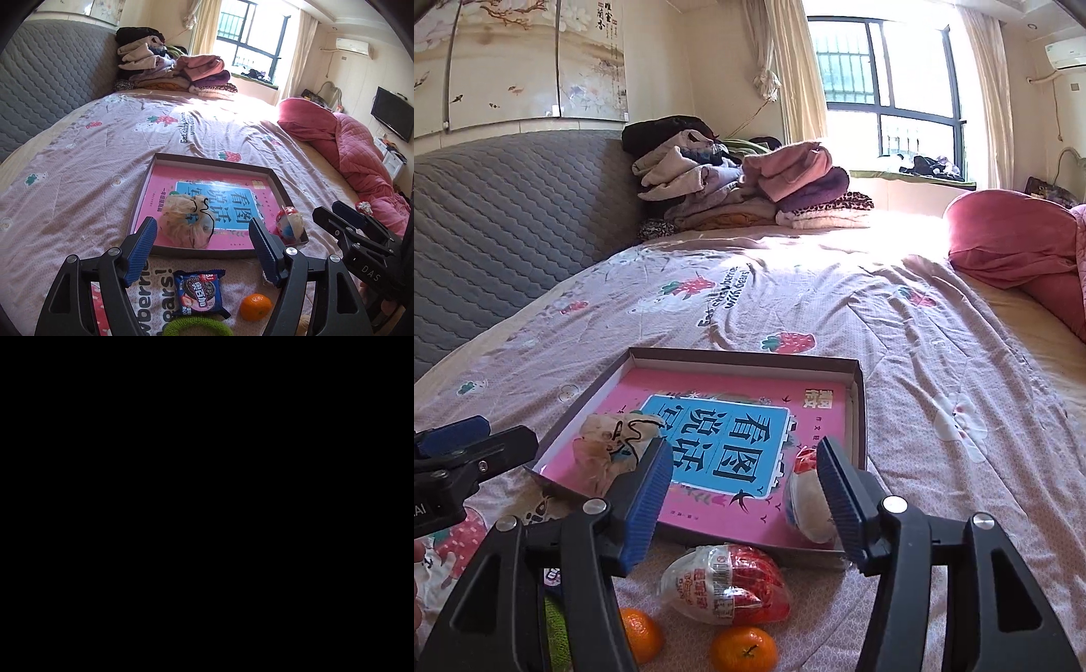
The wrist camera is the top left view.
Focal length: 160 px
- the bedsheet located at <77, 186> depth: 25.1cm
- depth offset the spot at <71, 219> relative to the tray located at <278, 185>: -15.9cm
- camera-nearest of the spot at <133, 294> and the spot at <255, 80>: The spot at <133, 294>
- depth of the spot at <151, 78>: 100.5cm
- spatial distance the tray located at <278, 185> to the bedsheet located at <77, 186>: 45.3cm
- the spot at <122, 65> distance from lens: 86.1cm
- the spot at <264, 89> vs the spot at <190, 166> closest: The spot at <190, 166>
